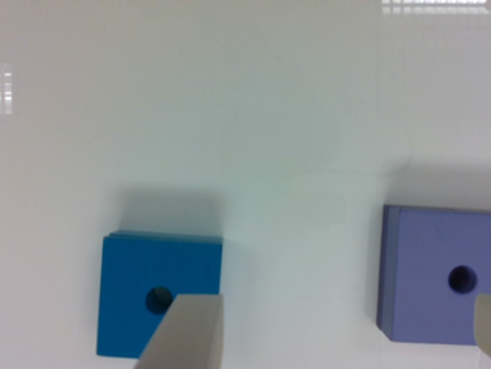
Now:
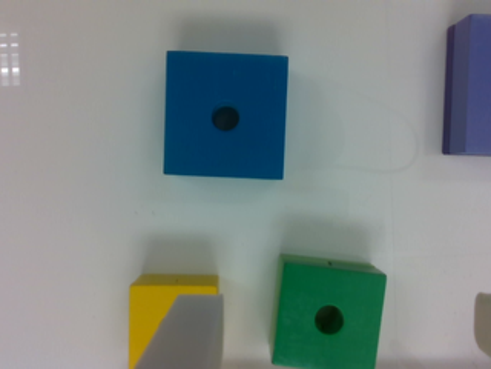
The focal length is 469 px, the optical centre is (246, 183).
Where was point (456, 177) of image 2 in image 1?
[389, 349]
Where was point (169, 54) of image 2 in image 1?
[105, 241]
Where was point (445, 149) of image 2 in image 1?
[378, 324]
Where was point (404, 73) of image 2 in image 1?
[340, 246]
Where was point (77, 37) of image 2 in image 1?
[21, 207]
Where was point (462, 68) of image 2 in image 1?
[392, 254]
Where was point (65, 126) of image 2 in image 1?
[7, 292]
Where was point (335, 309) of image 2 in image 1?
out of view
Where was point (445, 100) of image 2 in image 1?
[379, 275]
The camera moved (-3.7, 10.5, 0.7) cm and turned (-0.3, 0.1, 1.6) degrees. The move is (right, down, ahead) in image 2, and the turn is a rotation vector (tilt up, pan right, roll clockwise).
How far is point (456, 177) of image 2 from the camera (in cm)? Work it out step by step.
Same point in image 1: (389, 349)
Lens distortion: small
Without the rotation = (389, 349) rotated by (0.3, -0.1, -1.6) degrees = (392, 342)
Shift in y = 342 - 177 = 165 px
Pixels from centre = 342 - 183 = 159 px
Depth = (focal length * move down - pixels from centre * move ahead) / shift = (469 * 10.5 - 159 * 0.7) / 165 = (4924.5 - 111.3) / 165 = 4813.2 / 165 = 29.2 cm
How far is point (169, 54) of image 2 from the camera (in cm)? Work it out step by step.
Same point in image 1: (105, 241)
Lens distortion: small
Without the rotation = (105, 241) rotated by (0.3, -0.1, -1.6) degrees = (106, 242)
Shift in y = 242 - 54 = 188 px
Pixels from centre = 242 - 183 = 59 px
Depth = (focal length * move down - pixels from centre * move ahead) / shift = (469 * 10.5 - 59 * 0.7) / 188 = (4924.5 - 41.3) / 188 = 4883.2 / 188 = 26.0 cm
